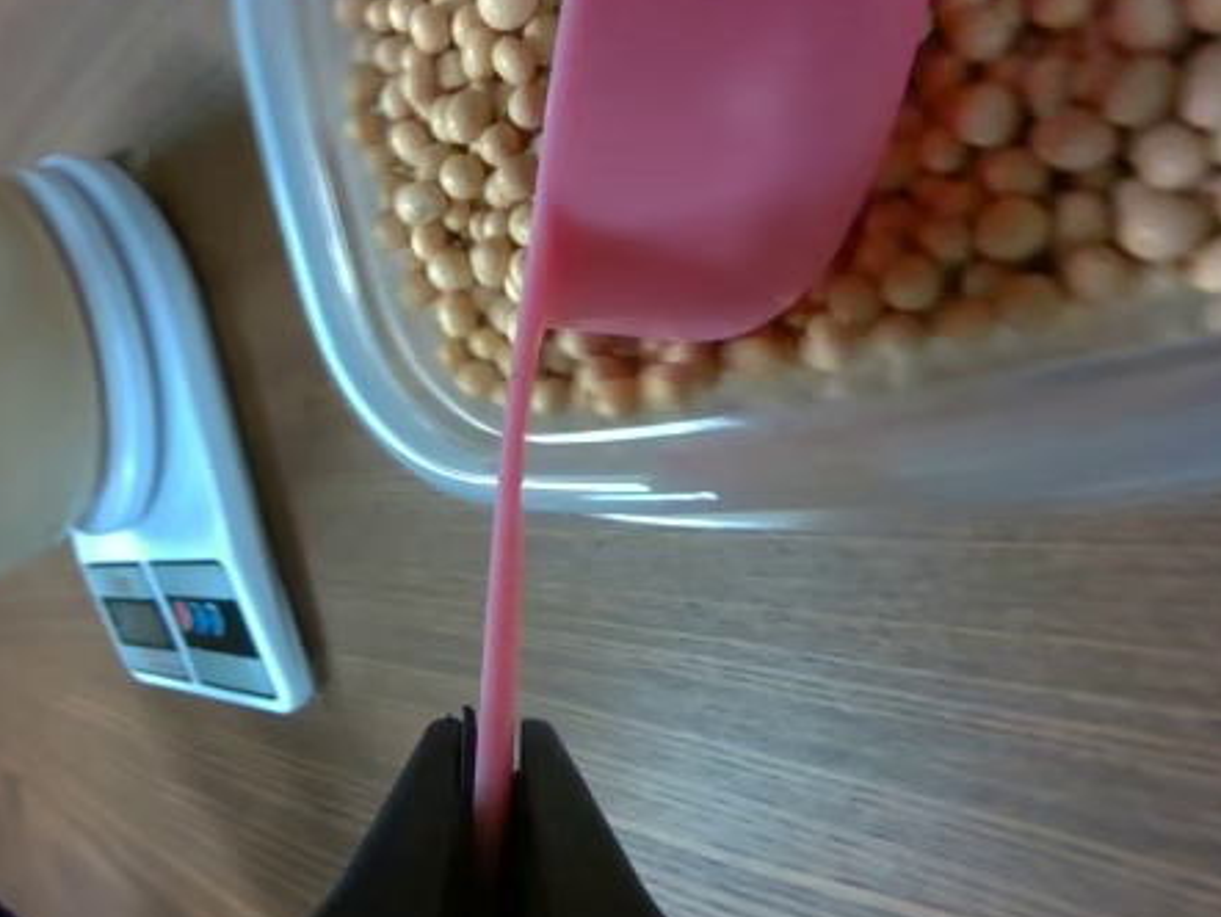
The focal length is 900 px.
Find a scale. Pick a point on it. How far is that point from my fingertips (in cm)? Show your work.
Where the fingertips would meet: pixel (491, 764), depth ≈ 9.5 cm
Scale: pixel (167, 534), depth ≈ 33.2 cm
Ahead = object depth - fingertip depth = 33.2 - 9.5 = 23.7 cm
Right of the fingertips ≈ -12.1 cm
Down from the fingertips ≈ 0.2 cm
Distance = sqrt(ahead^2 + right^2 + down^2) = sqrt(23.7^2 + (-12.1)^2 + 0.2^2) = 26.6 cm
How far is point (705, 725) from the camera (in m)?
0.202
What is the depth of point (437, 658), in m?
0.270
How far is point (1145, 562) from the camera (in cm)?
13.5
